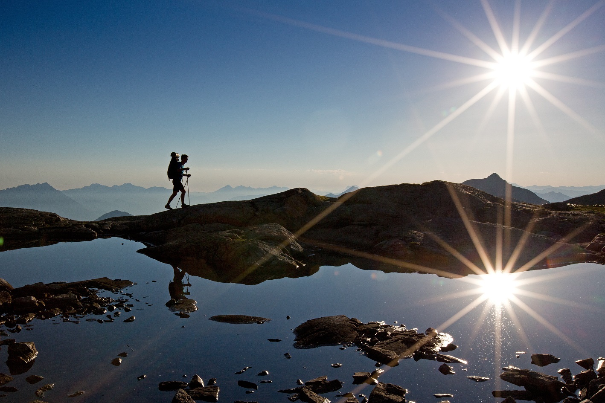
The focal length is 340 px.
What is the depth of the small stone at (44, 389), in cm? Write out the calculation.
Edge pixels: (52, 383), (39, 397)
True size ≈ 41.8 cm
Size in the image = √((52 - 39)² + (397 - 383)²) = 19 px
Distance = focal length · true size / size in the image = 340 · 41.8 / 19 = 748.0 cm
